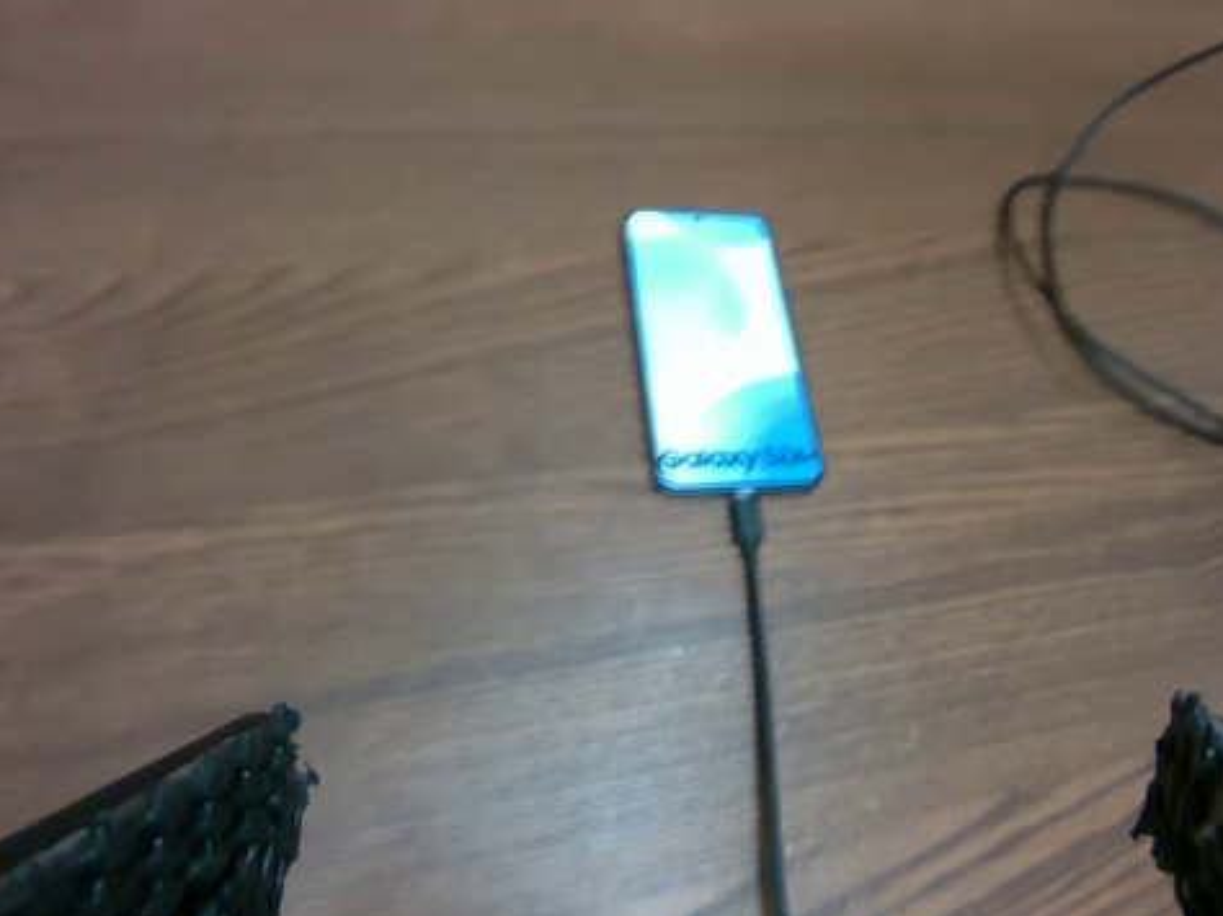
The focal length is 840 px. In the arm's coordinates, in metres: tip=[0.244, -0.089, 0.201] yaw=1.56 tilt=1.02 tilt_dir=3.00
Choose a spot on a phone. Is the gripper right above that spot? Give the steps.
Phone: at (726, 388)
Going straight down, the gripper lands at: (553, 902)
Error right in the image ≈ 0.057 m
Error up in the image ≈ 0.208 m
Image right, in the arm's axes = (cos(yaw), sin(yaw)) = (cos(1.56), sin(1.56)) = (0.011, 1.000)
Image up, in the arm's axes = (-sin(yaw), cos(yaw)) = (-1.000, 0.011)
Move = error right × image right + error up × image up = 0.057 × (0.011, 1.000) + 0.208 × (-1.000, 0.011) = (-0.207, 0.059) m
Target = tip + move = (0.244, -0.089) + (-0.207, 0.059) = (0.037, -0.030) m
Length of the move = √((-0.207)² + 0.059²) = 0.215 m
Lined up (within 0.02 m)? 0.215 ≥ 0.02, so no
